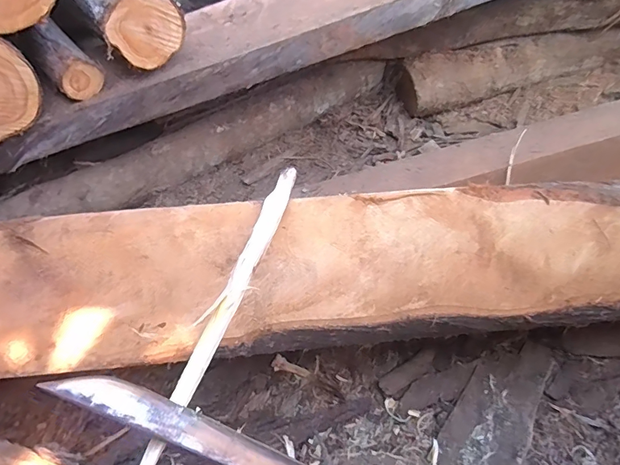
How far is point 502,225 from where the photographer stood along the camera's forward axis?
32.20 inches

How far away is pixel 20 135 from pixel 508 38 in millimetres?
1569

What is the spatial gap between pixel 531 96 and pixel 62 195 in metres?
1.600

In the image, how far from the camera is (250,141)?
1.463m

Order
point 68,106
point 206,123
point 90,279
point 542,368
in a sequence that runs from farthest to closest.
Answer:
1. point 206,123
2. point 68,106
3. point 542,368
4. point 90,279

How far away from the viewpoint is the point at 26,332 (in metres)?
0.764

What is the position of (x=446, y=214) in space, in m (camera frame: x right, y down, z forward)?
(0.255, -0.034, 0.817)

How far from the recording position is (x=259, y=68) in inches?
44.89

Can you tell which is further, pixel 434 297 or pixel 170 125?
pixel 170 125

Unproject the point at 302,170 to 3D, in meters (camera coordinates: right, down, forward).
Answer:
(-0.024, -0.205, 1.464)

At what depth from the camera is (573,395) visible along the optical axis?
2.981 ft

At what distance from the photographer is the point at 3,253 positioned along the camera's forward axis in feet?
2.587

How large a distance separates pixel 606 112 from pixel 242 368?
1243 mm

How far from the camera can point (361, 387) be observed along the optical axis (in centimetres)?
97.6

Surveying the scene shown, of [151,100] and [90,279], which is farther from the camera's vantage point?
[151,100]

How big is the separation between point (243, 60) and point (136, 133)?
608mm

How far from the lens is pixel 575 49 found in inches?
64.21

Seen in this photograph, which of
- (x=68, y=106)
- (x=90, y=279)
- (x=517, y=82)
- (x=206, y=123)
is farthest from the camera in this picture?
(x=517, y=82)

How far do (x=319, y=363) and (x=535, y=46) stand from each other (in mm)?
1384

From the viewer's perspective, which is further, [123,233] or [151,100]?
[151,100]

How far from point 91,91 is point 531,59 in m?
1.471

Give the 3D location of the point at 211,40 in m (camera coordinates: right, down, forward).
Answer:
(-0.264, -0.517, 1.181)

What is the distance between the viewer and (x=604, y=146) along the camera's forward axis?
115.8 centimetres
